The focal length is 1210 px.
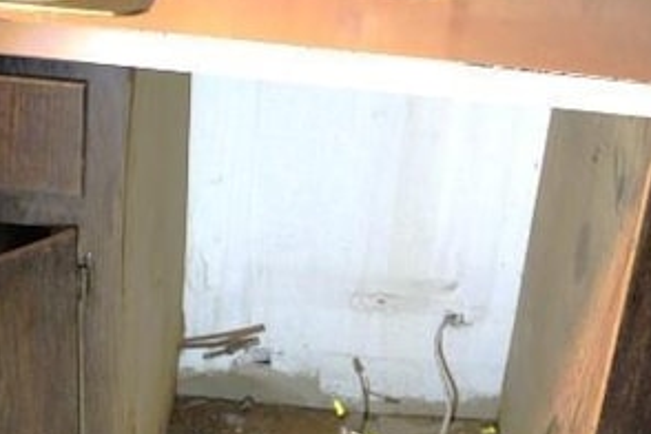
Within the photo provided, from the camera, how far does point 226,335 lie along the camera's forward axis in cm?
209

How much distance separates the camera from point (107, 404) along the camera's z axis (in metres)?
1.48

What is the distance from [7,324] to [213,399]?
0.85m

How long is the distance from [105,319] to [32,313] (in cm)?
10

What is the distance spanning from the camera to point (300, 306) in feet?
6.78

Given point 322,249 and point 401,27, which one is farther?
point 322,249

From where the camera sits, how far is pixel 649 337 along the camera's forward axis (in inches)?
56.8

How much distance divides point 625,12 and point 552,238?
440mm

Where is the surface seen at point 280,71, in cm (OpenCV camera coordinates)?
(-5, -15, 125)

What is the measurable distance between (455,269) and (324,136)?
32 centimetres

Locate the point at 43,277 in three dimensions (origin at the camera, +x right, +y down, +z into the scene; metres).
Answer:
(-0.30, 0.06, 1.34)

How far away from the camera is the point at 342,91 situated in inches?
74.2

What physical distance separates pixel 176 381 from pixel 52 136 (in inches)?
35.1

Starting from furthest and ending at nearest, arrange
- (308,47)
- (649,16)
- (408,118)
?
1. (408,118)
2. (649,16)
3. (308,47)

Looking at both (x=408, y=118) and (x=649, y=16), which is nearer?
(x=649, y=16)

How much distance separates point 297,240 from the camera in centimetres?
201

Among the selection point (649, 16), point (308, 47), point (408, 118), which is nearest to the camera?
point (308, 47)

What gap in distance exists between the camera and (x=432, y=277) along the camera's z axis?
6.66 feet

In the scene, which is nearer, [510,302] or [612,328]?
[612,328]

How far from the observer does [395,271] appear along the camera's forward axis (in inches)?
79.9

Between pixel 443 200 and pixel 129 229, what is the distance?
0.68 metres

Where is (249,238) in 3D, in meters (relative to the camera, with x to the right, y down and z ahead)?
(-0.13, 0.03, 2.02)

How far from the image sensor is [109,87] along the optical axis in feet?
4.20
